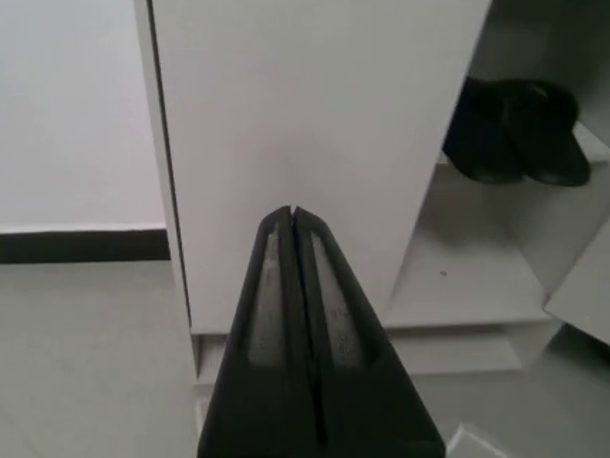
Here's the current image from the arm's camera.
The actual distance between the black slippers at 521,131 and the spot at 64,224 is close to 64.8 cm.
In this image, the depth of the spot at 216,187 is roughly 39.1 cm.
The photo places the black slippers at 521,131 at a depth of 51.8 cm.
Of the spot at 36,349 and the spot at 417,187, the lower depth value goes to the spot at 417,187.
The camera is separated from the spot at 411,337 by 70.9 cm.
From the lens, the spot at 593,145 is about 54.1 cm away.
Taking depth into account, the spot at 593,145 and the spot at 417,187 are 24.1 cm apart.
